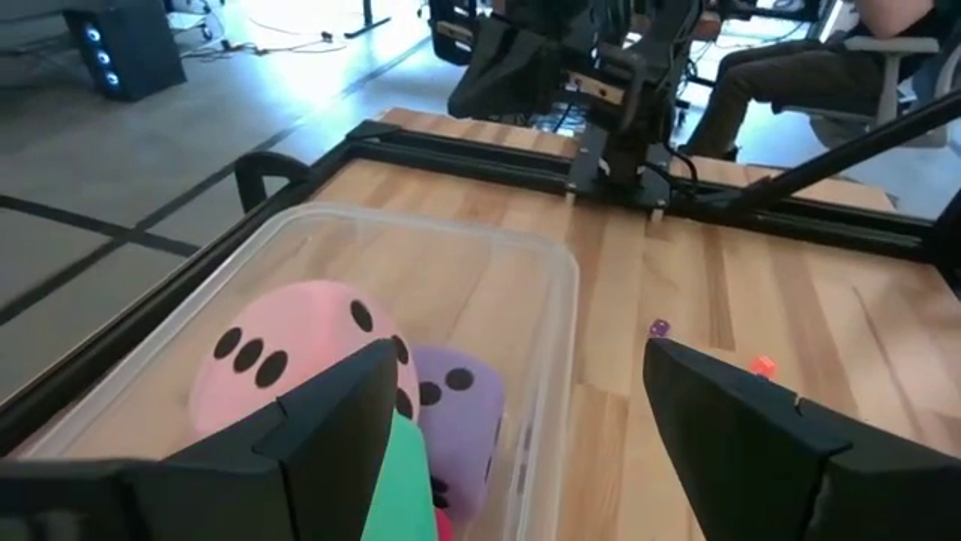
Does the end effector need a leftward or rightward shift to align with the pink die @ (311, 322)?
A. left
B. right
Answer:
A
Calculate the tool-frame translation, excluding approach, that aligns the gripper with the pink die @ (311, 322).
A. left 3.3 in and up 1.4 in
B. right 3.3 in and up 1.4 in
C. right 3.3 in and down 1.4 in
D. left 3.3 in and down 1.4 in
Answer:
D
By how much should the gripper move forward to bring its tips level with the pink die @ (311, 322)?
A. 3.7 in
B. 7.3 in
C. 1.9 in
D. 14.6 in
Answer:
A
